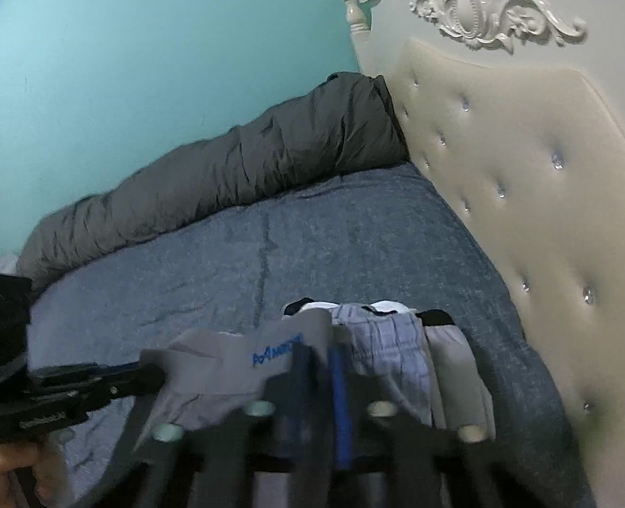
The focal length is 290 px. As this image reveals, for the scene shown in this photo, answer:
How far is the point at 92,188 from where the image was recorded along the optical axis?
3.584ft

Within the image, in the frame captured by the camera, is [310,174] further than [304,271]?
Yes

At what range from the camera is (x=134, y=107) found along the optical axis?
0.913 metres

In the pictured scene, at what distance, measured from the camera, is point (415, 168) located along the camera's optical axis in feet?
2.236

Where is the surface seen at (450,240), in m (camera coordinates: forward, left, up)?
(0.496, -0.250, 0.028)

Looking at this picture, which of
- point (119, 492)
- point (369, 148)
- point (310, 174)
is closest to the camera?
point (119, 492)

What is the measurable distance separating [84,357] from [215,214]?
22.48 inches

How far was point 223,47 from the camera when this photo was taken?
0.826 m

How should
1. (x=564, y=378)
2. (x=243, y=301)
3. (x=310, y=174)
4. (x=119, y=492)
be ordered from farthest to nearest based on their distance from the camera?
(x=310, y=174) → (x=243, y=301) → (x=564, y=378) → (x=119, y=492)

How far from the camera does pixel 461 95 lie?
0.354m

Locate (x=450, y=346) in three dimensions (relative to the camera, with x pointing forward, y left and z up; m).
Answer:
(0.257, -0.136, -0.089)

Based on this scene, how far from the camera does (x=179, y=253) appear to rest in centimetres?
78.2

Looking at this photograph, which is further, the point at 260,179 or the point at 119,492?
the point at 260,179

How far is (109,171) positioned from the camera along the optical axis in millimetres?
1059

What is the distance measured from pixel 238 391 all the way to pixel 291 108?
768mm

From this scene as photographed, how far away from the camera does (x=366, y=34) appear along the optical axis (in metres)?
0.773

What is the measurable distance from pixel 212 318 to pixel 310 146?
0.461 meters

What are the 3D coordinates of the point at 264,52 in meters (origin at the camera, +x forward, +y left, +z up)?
(0.854, 0.171, 0.713)

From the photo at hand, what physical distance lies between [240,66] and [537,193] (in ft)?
3.295

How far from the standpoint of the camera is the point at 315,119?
2.248 feet

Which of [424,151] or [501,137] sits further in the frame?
[424,151]

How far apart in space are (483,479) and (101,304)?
97.6 centimetres

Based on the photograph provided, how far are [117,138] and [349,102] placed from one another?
97.6 cm
